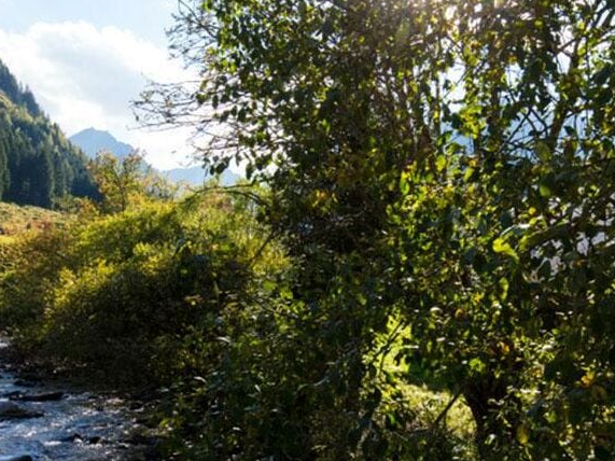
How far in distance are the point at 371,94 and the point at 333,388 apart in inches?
87.2

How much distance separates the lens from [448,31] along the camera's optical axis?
4538 mm

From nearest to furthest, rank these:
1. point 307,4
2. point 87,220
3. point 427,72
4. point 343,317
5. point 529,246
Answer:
1. point 529,246
2. point 343,317
3. point 427,72
4. point 307,4
5. point 87,220

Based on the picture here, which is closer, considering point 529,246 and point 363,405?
point 529,246

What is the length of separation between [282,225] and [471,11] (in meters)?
2.25

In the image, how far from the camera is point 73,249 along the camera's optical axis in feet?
99.4

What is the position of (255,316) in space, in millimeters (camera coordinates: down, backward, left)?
(605, -4857, 366)

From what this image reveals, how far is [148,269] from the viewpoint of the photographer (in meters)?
17.2

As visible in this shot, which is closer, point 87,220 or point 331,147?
point 331,147

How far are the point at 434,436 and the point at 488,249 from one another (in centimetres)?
146

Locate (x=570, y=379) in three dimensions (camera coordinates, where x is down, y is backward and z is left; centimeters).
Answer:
(55, -256, -96)

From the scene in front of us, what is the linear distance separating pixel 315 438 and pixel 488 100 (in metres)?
2.88

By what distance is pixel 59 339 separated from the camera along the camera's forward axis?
61.4 feet

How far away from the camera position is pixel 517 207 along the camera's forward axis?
290 centimetres

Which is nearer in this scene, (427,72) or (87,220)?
(427,72)

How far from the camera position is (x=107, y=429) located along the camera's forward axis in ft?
52.8

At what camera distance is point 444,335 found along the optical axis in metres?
3.90

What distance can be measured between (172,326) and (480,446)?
497 inches

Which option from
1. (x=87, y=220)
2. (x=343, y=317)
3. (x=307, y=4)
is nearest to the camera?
(x=343, y=317)

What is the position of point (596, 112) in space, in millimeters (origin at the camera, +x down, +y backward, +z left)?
(-578, -3582, -1427)

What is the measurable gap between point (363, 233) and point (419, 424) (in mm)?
2112

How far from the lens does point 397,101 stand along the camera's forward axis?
222 inches

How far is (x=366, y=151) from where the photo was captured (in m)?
4.94
